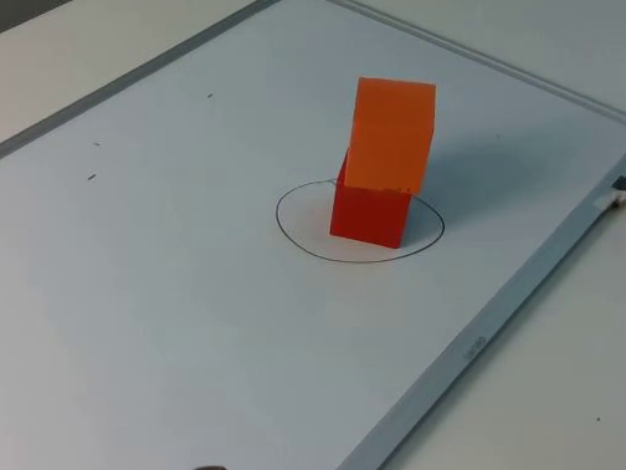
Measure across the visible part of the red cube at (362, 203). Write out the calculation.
True span: about 5.0 cm
Opposite edges: (334, 197), (408, 214)
Span in the image = sqrt((408 - 334)^2 + (214 - 197)^2) = 76 px
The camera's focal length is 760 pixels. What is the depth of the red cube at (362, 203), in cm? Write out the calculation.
Distance from the camera = focal length * true span / span in the image = 760 * 5.0 / 76 = 50.0 cm
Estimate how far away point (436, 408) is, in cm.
44.9
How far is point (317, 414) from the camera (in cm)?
44.2
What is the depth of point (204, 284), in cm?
50.7
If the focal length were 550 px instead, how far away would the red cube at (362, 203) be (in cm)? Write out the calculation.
Distance from the camera = focal length * true span / span in the image = 550 * 5.0 / 76 = 36.2 cm
